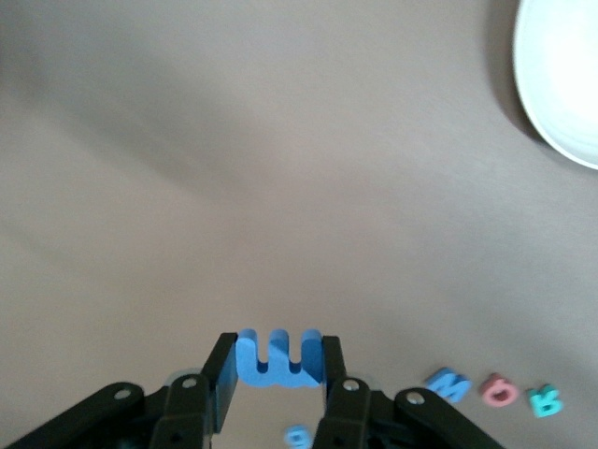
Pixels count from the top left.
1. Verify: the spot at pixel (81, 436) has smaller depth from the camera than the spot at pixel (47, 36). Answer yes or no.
Yes.
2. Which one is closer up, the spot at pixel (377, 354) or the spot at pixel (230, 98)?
The spot at pixel (230, 98).
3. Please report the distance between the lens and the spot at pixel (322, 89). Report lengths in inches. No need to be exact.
~11 in.
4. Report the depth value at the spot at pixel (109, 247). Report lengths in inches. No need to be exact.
~13 in.
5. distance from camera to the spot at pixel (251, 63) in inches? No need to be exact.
~10 in.
